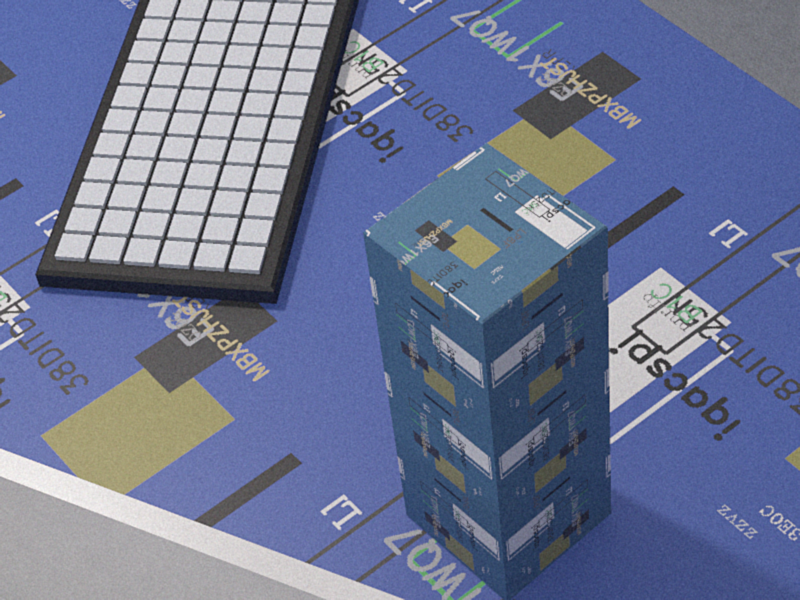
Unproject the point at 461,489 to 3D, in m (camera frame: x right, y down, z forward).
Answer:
(0.027, 0.083, 0.852)

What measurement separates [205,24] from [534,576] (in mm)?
418

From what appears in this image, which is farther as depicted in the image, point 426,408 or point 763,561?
point 763,561

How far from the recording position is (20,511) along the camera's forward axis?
82.9cm

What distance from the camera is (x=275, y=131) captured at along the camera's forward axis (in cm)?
107.8

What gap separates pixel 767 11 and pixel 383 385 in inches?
49.79

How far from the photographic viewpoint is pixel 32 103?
113.5 cm

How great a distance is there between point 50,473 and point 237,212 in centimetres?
26.5

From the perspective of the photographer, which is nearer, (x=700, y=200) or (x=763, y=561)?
(x=763, y=561)

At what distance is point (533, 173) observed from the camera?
41.85 inches

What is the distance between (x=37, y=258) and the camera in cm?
105.5

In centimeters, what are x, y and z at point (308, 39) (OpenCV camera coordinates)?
(-5.3, -15.0, 112.4)

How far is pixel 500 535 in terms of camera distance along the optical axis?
2.781ft

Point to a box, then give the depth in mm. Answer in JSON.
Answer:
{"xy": [496, 365], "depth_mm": 763}

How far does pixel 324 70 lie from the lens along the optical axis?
1111 mm

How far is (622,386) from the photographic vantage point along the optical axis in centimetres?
96.3

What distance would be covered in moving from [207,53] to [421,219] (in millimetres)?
386

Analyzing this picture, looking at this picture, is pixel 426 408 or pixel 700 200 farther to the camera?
pixel 700 200
